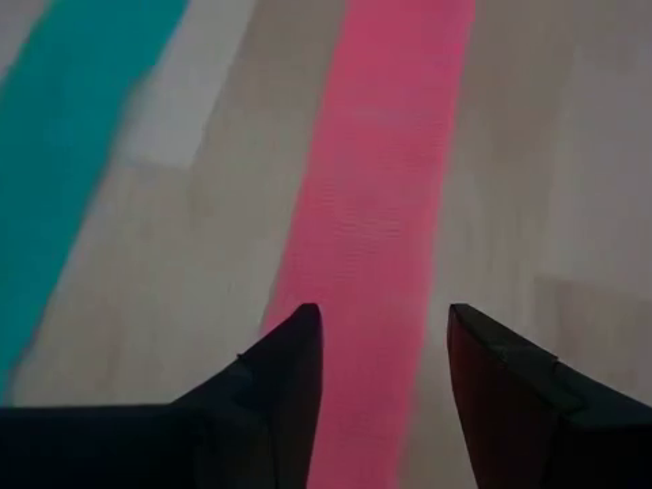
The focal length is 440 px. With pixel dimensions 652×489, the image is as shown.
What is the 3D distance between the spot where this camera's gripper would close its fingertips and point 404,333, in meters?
0.034

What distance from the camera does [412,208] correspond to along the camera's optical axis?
0.151m

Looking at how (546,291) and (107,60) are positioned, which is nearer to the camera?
(546,291)

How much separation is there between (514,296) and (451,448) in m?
0.051

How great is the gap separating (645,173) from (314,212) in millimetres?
119

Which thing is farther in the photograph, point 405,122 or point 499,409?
point 405,122

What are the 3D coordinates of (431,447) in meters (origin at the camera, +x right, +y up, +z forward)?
(0.031, -0.061, 0.129)

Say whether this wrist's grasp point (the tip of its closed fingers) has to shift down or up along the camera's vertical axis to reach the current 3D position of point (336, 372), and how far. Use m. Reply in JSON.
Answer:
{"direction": "down", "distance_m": 0.021}

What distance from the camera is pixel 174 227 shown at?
153 mm

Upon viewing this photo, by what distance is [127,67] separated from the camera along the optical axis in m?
0.174

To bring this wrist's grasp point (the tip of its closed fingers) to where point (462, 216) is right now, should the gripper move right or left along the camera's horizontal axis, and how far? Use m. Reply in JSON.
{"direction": "right", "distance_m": 0.033}

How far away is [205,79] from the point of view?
0.171m

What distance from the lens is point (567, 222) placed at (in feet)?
0.484

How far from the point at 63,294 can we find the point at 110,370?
0.031 metres

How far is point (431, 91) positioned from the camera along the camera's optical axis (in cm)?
16.5

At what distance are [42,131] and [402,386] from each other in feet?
0.522

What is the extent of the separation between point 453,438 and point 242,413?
9.5 centimetres

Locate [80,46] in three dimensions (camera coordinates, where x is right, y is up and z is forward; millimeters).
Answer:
(-98, 79, 178)

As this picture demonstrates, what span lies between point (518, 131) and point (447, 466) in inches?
4.60

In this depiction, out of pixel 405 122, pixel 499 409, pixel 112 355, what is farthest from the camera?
pixel 405 122

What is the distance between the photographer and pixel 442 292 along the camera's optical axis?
14.2 cm

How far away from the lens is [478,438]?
8.1 cm

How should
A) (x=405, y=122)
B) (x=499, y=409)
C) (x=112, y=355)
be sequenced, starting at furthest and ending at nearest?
(x=405, y=122) > (x=112, y=355) > (x=499, y=409)

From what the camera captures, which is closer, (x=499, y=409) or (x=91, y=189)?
(x=499, y=409)

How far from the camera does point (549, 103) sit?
0.529ft

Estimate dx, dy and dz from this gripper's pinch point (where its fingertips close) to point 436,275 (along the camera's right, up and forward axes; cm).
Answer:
(2.3, 0.9, 3.5)

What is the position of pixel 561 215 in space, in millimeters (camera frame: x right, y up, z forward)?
(81, 10, 148)
